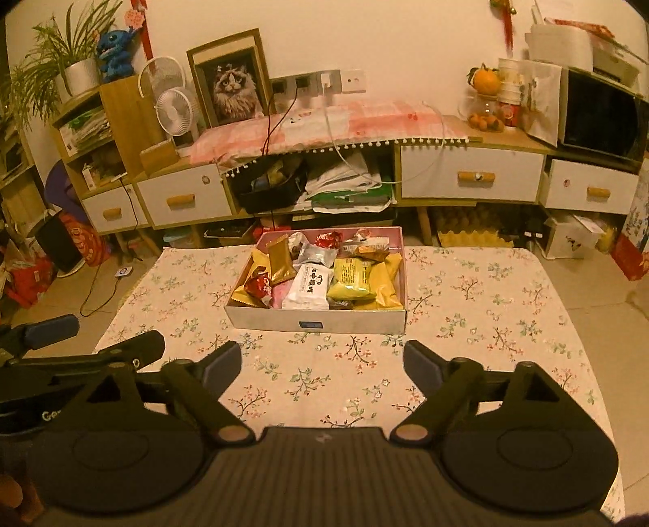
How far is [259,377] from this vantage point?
367mm

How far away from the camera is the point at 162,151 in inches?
35.10

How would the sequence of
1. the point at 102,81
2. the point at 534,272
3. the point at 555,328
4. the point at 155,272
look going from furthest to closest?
1. the point at 102,81
2. the point at 155,272
3. the point at 534,272
4. the point at 555,328

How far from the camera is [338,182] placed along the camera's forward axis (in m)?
0.905

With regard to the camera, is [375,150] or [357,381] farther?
[375,150]

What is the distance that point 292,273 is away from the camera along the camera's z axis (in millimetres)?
435

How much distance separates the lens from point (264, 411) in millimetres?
329

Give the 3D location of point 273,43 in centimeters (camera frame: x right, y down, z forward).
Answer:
(-17.0, -81.9, 82.6)

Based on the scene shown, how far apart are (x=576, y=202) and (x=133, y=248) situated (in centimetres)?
179.1

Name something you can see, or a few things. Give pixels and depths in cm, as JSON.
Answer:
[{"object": "table", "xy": [487, 308], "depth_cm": 39.4}]

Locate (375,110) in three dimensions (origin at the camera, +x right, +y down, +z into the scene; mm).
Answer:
(162, -503, 816)

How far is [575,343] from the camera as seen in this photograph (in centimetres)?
31.0

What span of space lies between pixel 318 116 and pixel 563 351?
33.86 inches

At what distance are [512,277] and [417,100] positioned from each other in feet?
2.411

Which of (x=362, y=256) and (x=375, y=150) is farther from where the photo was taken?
(x=375, y=150)

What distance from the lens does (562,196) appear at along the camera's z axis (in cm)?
71.6

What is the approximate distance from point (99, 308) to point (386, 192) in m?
1.224

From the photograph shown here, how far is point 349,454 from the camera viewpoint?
1.97 inches
